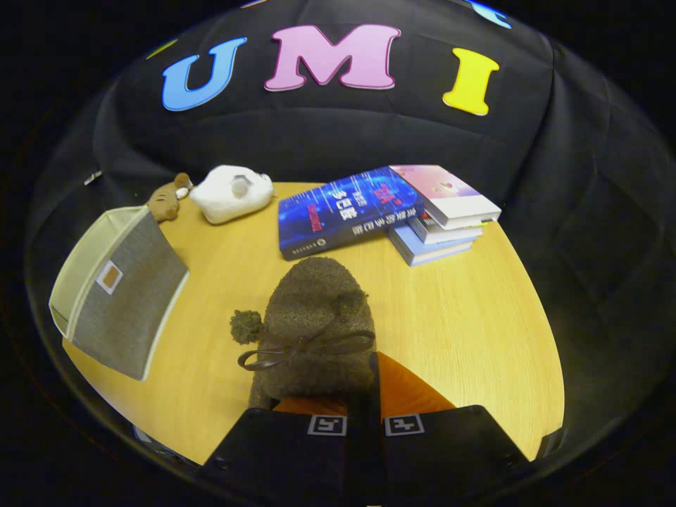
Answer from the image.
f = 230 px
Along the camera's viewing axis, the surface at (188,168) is 25.4 inches out.
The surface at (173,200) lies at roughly 20.7 inches from the camera.
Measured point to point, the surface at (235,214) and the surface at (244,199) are 1.8 inches apart.
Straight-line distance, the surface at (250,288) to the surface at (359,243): 8.6 inches.
